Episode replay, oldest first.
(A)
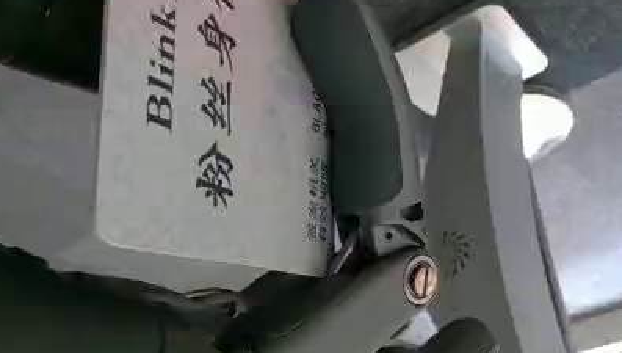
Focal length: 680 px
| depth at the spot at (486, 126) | 4.2 feet |
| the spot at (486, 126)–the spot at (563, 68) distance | 1.3 feet |
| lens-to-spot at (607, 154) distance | 6.2 feet |
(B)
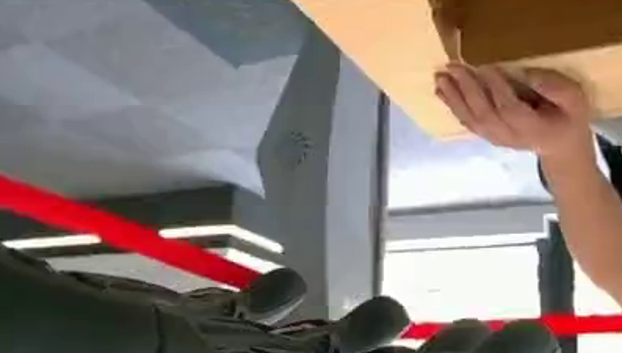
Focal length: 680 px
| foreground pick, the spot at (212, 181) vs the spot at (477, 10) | The spot at (477, 10) |
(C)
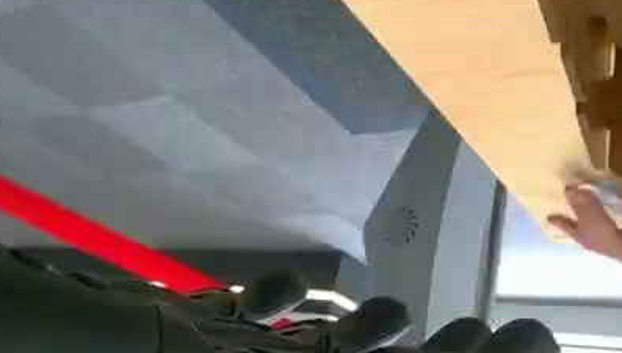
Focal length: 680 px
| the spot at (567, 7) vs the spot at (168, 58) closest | The spot at (567, 7) |
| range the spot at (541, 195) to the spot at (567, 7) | 1.3 feet |
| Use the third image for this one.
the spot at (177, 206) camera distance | 11.1 feet |
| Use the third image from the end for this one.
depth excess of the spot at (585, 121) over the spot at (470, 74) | 1.3 feet |
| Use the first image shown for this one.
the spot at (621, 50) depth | 4.9 feet |
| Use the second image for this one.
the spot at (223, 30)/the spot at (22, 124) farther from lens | The spot at (22, 124) |
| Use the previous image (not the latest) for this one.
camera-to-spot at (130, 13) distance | 6.6 feet |
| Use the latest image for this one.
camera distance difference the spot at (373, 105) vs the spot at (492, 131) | 5.0 feet |
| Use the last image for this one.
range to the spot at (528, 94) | 1.5 feet |
